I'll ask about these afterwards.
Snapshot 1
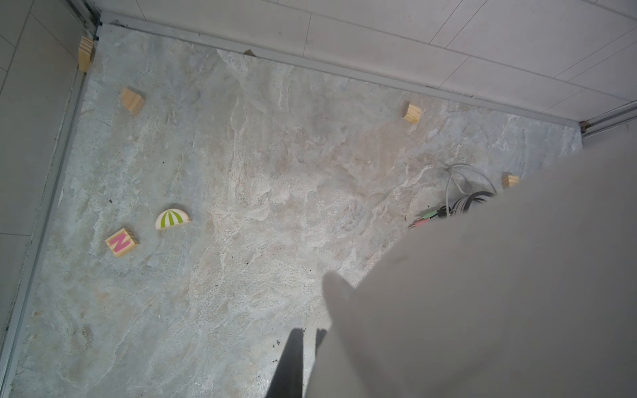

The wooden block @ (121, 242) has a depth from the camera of 0.336 m.
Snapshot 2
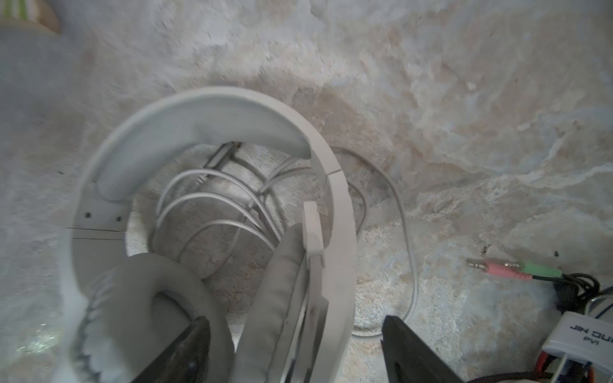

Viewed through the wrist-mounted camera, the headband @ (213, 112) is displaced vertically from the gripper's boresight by 0.075 m up.
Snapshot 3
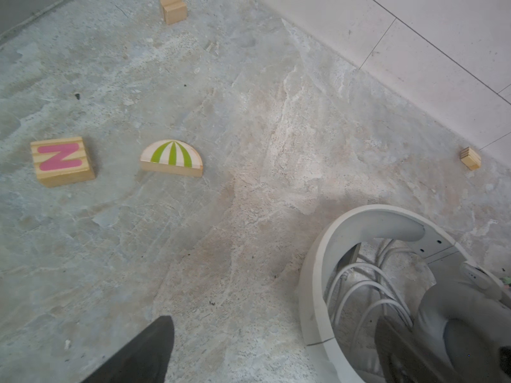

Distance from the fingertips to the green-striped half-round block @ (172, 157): 0.157 m.
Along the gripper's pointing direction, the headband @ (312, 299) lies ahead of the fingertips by 0.045 m.
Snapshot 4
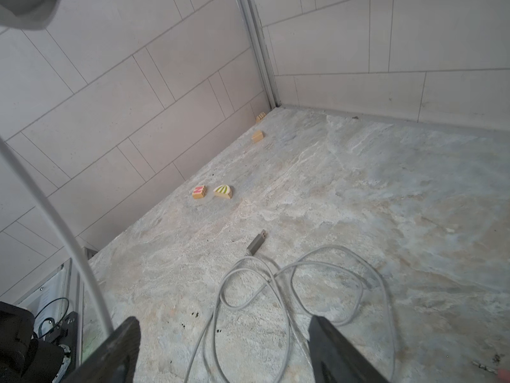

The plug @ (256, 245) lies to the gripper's right.
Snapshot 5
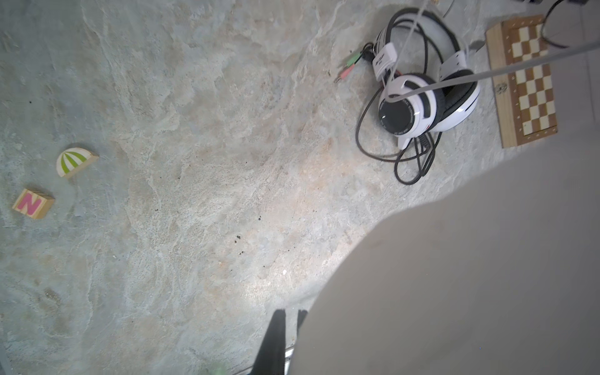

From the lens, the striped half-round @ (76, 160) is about 0.296 m away.
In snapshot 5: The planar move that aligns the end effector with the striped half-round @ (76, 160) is 0.298 m to the left and 0.002 m up.
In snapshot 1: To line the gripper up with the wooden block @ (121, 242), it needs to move 0.276 m to the left.
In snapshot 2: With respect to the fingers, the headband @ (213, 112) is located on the left.
